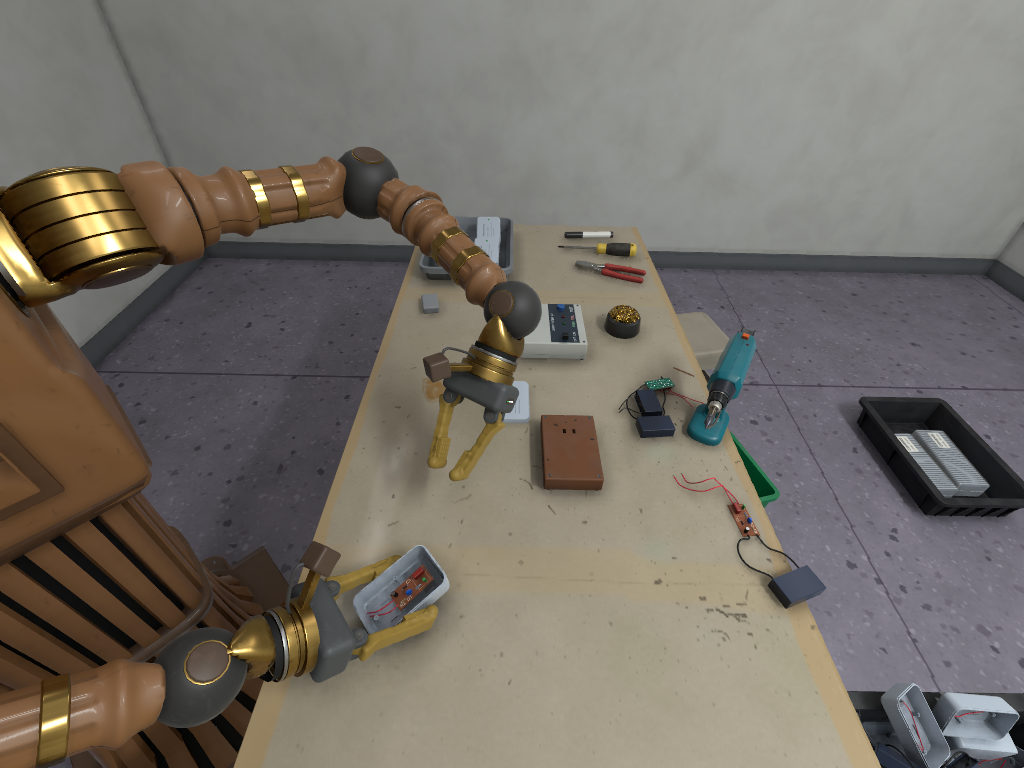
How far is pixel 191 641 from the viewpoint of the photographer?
0.394 m

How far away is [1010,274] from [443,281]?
3.292 m

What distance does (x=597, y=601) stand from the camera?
579 mm

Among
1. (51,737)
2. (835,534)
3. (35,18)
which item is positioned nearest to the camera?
(51,737)

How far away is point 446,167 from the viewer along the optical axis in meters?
2.421

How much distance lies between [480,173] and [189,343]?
5.203 feet

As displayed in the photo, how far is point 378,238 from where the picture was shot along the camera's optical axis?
2673 mm

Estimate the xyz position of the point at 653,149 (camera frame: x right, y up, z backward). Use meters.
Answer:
(0.695, 1.152, -2.360)

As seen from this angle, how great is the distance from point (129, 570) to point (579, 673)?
596 mm

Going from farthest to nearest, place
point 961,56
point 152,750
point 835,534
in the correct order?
point 961,56
point 835,534
point 152,750

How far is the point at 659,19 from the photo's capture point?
6.634ft

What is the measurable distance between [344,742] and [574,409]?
542 mm

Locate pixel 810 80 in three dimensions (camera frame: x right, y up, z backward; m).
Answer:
(1.345, 1.368, -2.164)

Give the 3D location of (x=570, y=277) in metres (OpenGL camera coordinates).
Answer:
(0.142, 0.259, -1.169)

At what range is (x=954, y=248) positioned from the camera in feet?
8.837

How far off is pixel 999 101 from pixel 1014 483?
1874 millimetres

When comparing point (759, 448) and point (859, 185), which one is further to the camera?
point (859, 185)

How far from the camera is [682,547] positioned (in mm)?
635

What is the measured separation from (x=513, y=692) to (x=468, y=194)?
2408 mm

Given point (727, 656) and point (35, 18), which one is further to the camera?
point (35, 18)

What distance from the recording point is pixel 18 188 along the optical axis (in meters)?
0.437

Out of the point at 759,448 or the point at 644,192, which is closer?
the point at 759,448

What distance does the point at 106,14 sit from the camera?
2021 mm
